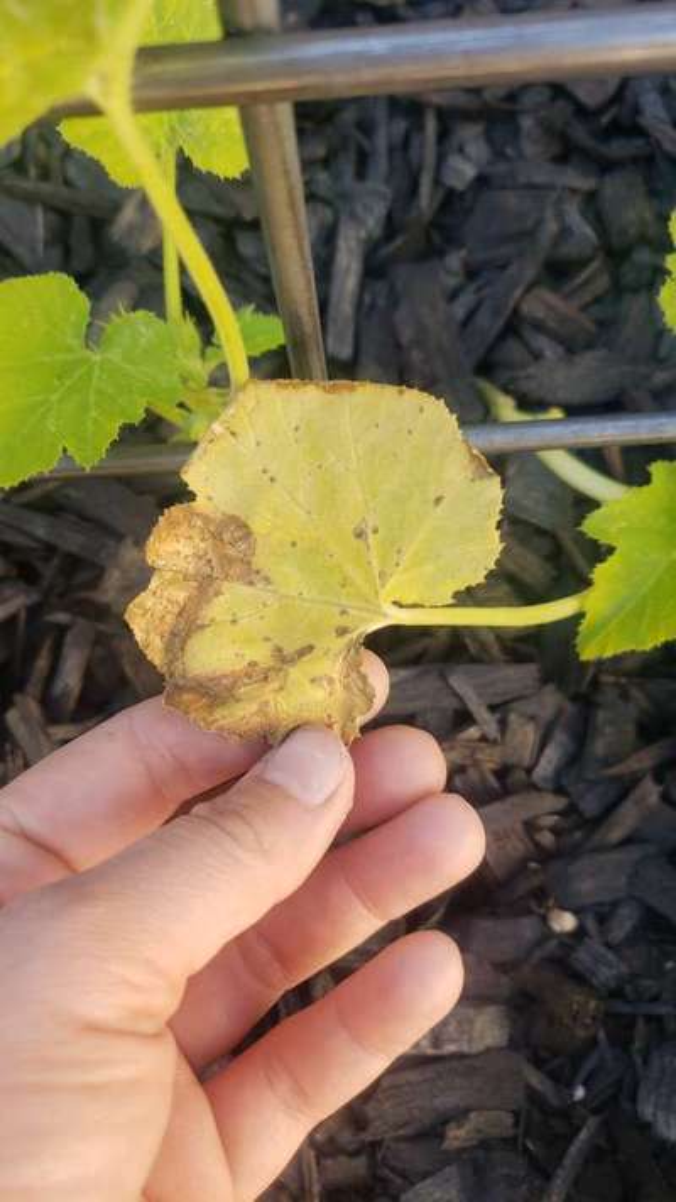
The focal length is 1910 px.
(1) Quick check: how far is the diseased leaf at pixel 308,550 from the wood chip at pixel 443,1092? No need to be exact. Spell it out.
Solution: twenty-six centimetres
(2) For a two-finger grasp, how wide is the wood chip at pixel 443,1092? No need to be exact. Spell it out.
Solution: two centimetres
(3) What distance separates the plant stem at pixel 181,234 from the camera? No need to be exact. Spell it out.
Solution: thirty-eight centimetres
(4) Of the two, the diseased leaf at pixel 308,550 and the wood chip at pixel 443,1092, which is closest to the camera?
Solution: the diseased leaf
